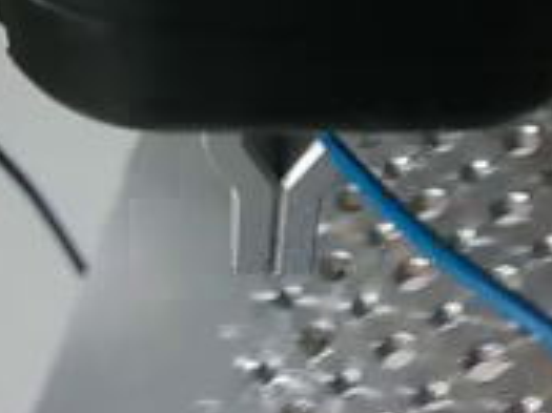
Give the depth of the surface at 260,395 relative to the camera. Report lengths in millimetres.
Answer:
Depth: 236 mm.
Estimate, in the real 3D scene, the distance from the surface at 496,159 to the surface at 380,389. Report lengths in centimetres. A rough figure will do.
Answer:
7 cm
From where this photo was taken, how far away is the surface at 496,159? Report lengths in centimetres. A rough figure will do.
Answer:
Around 25 cm.
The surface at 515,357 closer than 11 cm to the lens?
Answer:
no
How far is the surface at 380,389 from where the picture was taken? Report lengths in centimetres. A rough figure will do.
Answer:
Roughly 23 cm.
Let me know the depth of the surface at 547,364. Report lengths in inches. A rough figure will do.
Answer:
The depth is 9 in.
